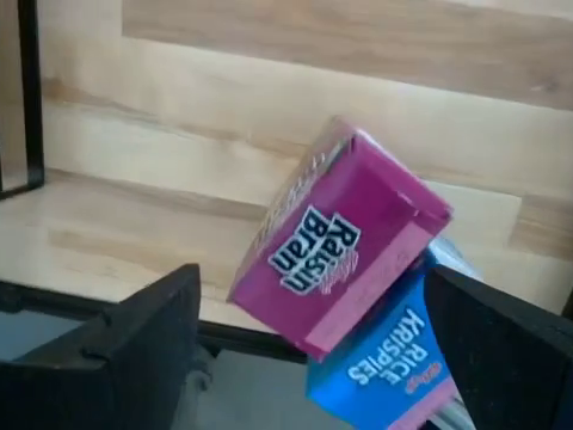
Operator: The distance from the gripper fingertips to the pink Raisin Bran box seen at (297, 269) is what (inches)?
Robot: 1
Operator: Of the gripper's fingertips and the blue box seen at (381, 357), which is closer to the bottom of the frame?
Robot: The blue box seen at (381, 357)
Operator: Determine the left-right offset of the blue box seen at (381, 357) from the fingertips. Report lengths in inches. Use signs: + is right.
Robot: 1
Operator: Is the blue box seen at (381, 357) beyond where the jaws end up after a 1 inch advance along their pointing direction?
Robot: No
